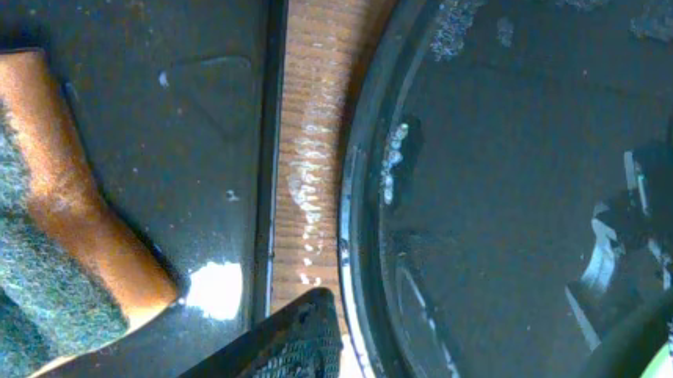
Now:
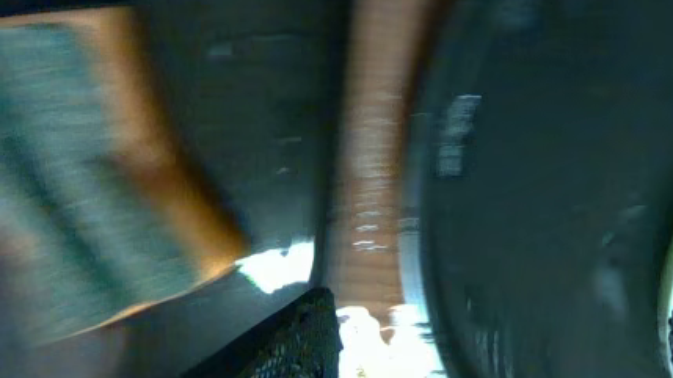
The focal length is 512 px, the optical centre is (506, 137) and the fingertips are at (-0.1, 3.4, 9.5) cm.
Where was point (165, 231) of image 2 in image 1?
[88, 281]
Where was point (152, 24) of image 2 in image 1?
[62, 69]
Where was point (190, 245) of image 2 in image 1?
[115, 293]
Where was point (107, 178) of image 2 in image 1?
[19, 231]
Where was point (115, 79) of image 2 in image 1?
[21, 127]
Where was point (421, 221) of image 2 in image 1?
[359, 252]
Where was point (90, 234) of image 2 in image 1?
[2, 290]
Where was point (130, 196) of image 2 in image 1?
[45, 248]
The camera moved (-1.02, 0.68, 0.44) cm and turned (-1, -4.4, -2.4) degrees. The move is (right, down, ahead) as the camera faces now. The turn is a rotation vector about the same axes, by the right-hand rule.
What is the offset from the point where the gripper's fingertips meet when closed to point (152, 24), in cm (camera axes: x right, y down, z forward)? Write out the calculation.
Same point in image 1: (62, 69)
Lens distortion: small
With the camera's turn undone = (62, 69) rotated by (1, 4.4, 2.4) degrees = (129, 48)
Disparity in y = 48 - 24 = 24 px
Pixels from centre = 48 - 137 = -89 px
Depth = (focal length * move down - pixels from centre * move ahead) / disparity = (512 * 0.68 - (-89) * 0.44) / 24 = (348.16 - (-39.16)) / 24 = 387.32 / 24 = 16.1 cm
Right of the camera ≈ -11.3 cm
Down from the camera ≈ -3.6 cm
Offset = (right, down, depth) - fingertips = (-11.3, -3.6, 16.1) - (-0.1, 3.4, 9.5) = (-11.2, -7.0, 6.6) cm
Between the fingers? no
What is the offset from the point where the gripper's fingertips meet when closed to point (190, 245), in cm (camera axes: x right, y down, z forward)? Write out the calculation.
Same point in image 1: (115, 293)
Lens distortion: small, but the parallax is too slight for a reliable depth
Depth by eye ≈ 17.1 cm
Right of the camera = (x - centre x) * depth / focal length = (190 - 506) * 17.1 / 512 = -10.6 cm
Down from the camera = (y - centre y) * depth / focal length = (245 - 137) * 17.1 / 512 = 3.6 cm
Offset = (right, down, depth) - fingertips = (-10.6, 3.6, 17.1) - (-0.1, 3.4, 9.5) = (-10.5, 0.2, 7.6) cm
Between the fingers? no
